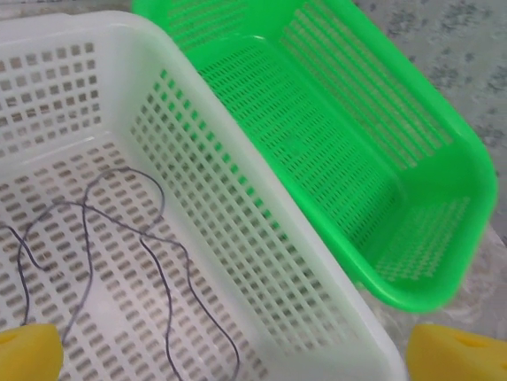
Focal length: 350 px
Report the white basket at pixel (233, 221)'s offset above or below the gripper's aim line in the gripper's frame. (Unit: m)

0.055 metres down

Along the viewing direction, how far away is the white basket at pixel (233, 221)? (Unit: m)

Approximately 0.280 metres

